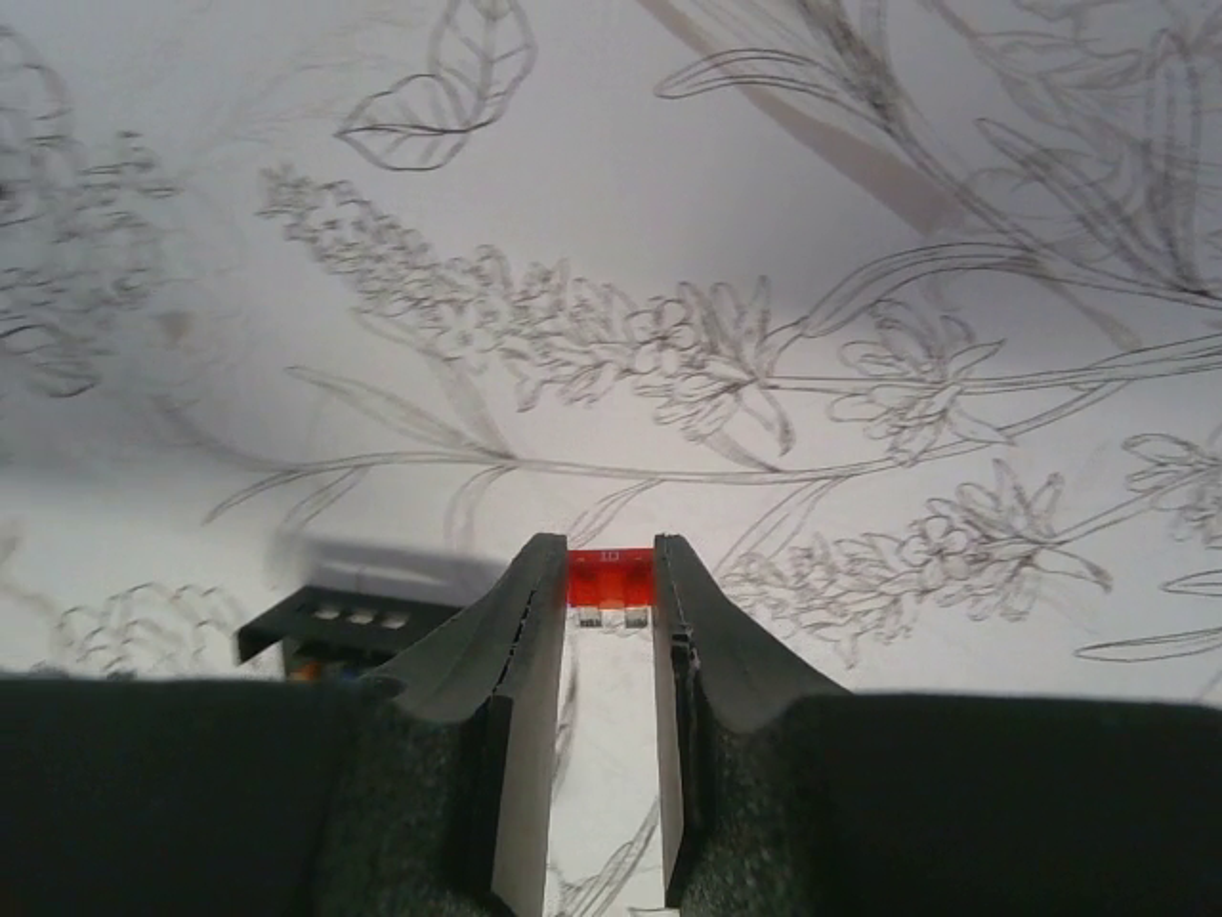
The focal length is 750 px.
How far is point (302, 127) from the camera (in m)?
0.225
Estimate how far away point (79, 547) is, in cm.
29.0
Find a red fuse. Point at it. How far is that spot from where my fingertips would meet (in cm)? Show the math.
Where the fingertips would meet: pixel (588, 554), depth: about 14.9 cm
Red fuse: pixel (608, 581), depth: about 15.1 cm
Ahead = object depth - fingertip depth = 15.1 - 14.9 = 0.2 cm
Right of the fingertips: about 0.4 cm
Down from the fingertips: about 0.6 cm
Distance = sqrt(ahead^2 + right^2 + down^2) = sqrt(0.2^2 + 0.4^2 + 0.6^2) = 0.7 cm
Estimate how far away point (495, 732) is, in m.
0.063
